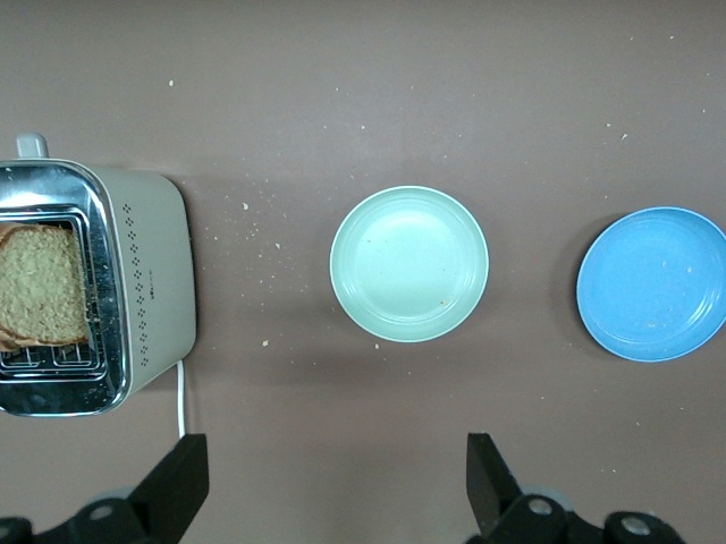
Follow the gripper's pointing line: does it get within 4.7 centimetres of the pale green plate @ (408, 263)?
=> no
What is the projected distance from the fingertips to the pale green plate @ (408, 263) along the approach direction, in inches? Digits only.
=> 16.2
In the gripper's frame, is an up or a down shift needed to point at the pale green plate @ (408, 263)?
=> up
